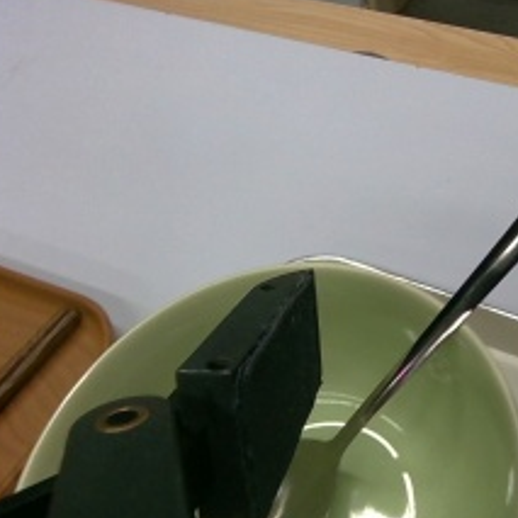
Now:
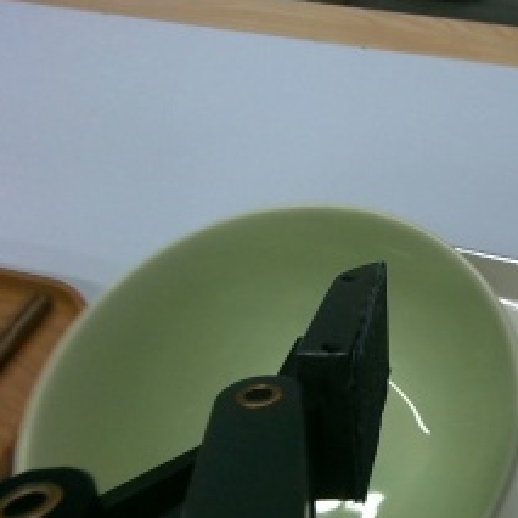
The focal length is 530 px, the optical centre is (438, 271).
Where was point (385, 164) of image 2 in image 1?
[424, 197]
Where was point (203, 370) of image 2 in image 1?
hidden
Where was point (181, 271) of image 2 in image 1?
[193, 324]
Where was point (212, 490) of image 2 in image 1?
on the gripper
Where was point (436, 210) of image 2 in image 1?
[470, 254]
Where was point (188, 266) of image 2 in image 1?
[201, 319]
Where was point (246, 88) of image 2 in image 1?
[294, 103]
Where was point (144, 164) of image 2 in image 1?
[186, 176]
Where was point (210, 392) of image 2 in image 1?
hidden
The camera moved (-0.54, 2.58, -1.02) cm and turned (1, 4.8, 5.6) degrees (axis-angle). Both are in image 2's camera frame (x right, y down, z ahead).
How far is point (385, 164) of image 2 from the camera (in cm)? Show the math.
Match in image 1: (424, 197)
Lens distortion: small
Corrected for the turn = (424, 197) rotated by (-1, -4.8, -5.6) degrees = (373, 210)
Disparity in y = 210 - 164 = 46 px
Pixels from centre = 210 - 271 = -61 px
Depth = (focal length * move down - pixels from centre * move ahead) / disparity = (530 * 2.58 - (-61) * (-1.02)) / 46 = (1367.4 - 62.22) / 46 = 1305.18 / 46 = 28.4 cm
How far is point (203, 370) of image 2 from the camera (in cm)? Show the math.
Match in image 1: hidden, so can't triangulate
Depth by eye: about 17.3 cm
